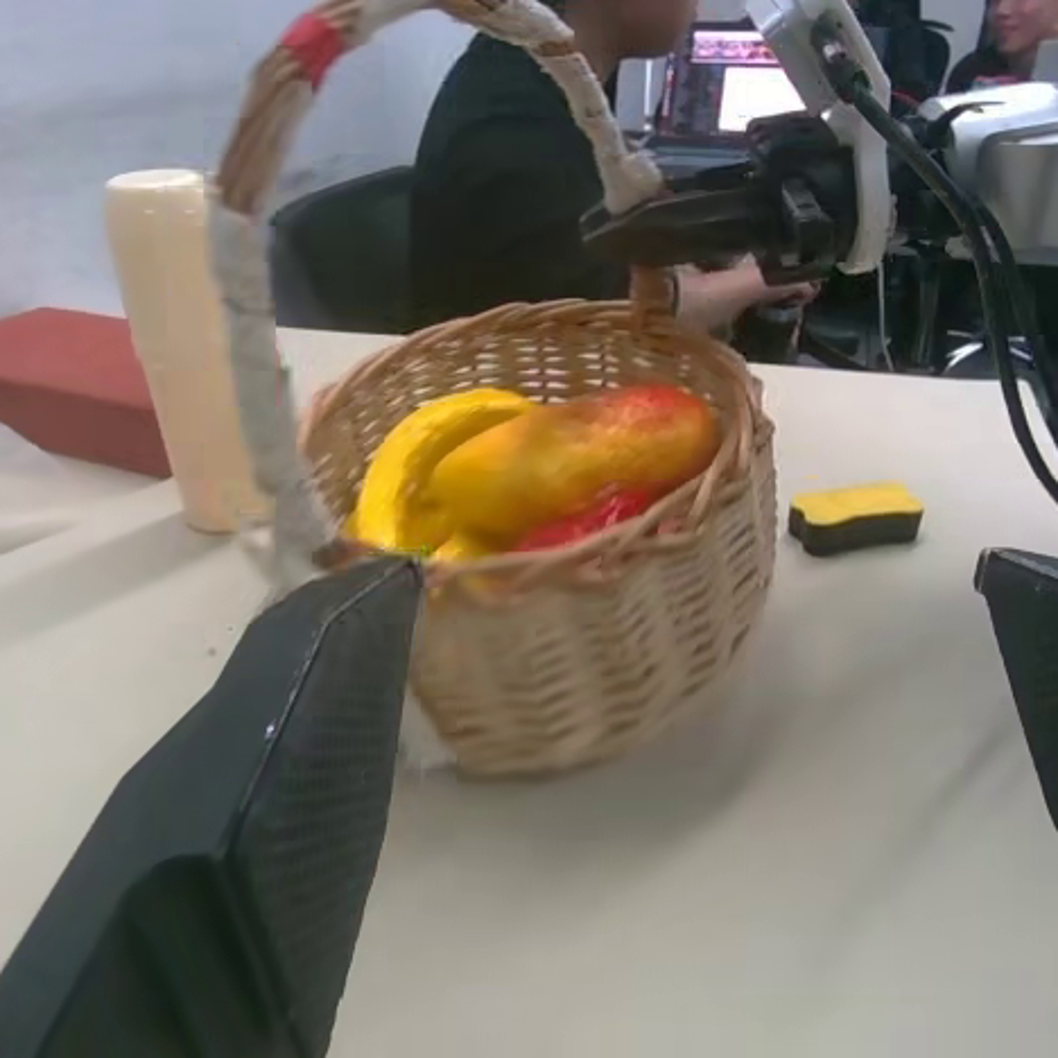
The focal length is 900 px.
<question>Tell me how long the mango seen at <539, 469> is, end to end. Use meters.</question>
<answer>Roughly 0.112 m.</answer>
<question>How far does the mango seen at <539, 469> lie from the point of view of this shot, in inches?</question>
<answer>13.2 in.</answer>
